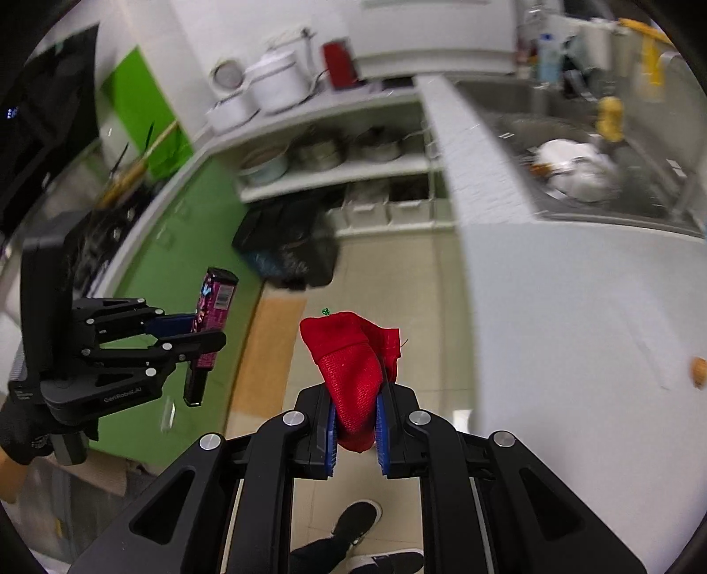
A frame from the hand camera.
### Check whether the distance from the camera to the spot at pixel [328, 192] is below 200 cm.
yes

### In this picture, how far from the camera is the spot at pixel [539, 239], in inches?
9 in

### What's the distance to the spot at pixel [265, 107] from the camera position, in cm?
89 cm

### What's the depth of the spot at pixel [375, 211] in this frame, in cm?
127 cm

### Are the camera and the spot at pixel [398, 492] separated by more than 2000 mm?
no

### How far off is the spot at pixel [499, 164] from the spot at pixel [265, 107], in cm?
104 cm

